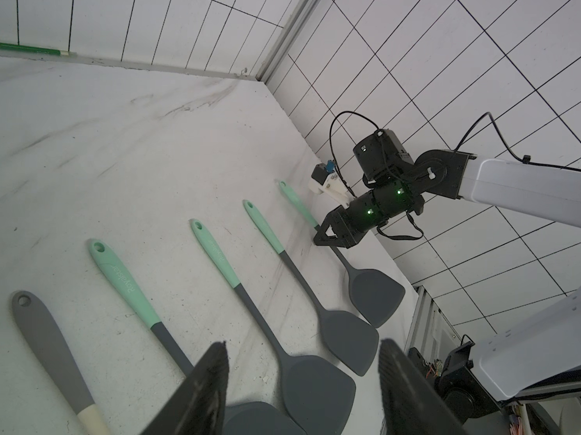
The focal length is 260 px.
In the end effector's frame, what displacement reaches the dark-bladed silicone spatula seen at (317, 387)?
(A) left by 2.2 cm, up by 27.8 cm, forward by 14.7 cm
(B) left by 2.2 cm, down by 27.8 cm, forward by 14.7 cm
(C) right by 2.2 cm, up by 27.8 cm, forward by 14.7 cm
(D) right by 2.2 cm, down by 27.8 cm, forward by 14.7 cm
(D) right by 2.2 cm, down by 27.8 cm, forward by 14.7 cm
how far ahead of the gripper tips is the handle seen at (109, 262) along its axis
(A) 4.9 cm
(B) 2.7 cm
(C) 8.9 cm
(D) 16.1 cm
(D) 16.1 cm
left shift needed to align gripper with the handle seen at (109, 262)?
(A) Yes
(B) No
(A) Yes
